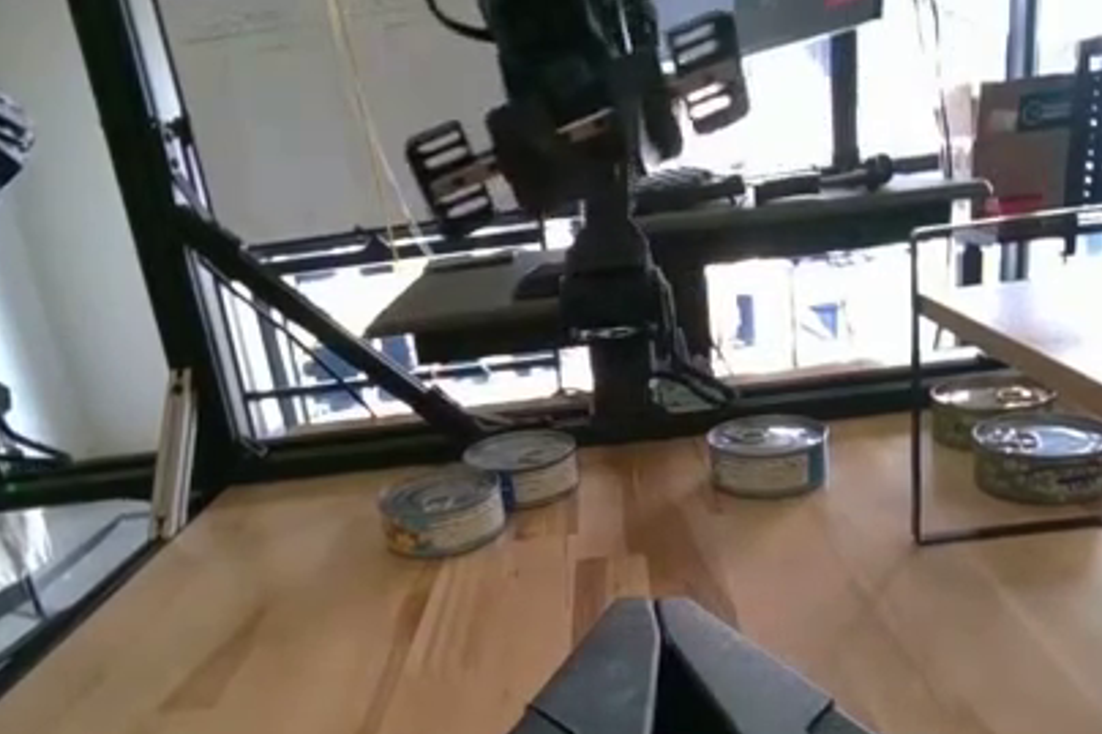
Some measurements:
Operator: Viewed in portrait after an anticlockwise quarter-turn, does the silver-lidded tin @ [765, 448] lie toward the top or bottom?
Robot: top
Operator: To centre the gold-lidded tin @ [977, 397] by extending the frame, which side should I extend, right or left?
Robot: right
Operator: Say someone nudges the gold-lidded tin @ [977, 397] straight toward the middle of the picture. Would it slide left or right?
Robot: left
